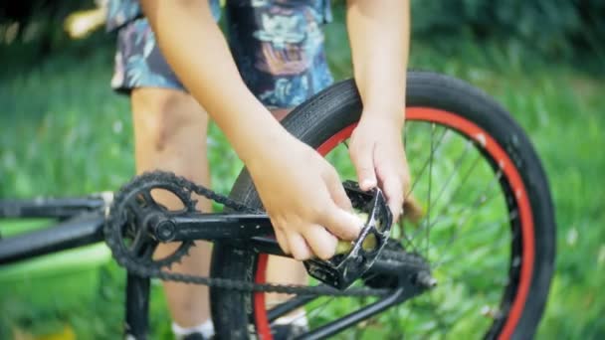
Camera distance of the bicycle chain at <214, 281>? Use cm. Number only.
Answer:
161.5
